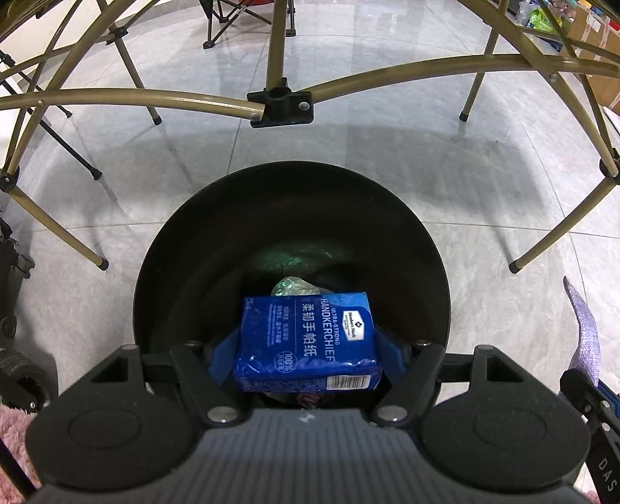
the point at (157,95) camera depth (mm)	165
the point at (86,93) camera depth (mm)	145
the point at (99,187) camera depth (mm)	577
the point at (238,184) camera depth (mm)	219
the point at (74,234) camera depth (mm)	527
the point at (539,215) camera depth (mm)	508
